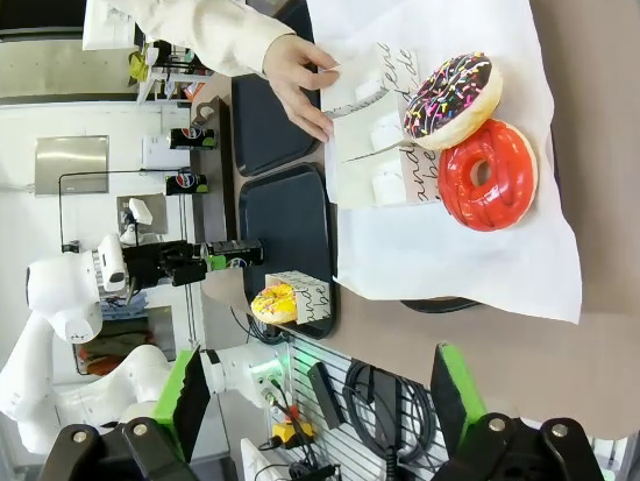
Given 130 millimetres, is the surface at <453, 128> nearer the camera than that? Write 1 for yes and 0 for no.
0
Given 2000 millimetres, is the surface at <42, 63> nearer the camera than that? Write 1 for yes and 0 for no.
0
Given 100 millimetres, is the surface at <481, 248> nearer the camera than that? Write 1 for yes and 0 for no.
0
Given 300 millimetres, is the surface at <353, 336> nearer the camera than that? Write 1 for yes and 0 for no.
0
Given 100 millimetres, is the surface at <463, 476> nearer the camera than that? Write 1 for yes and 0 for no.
1
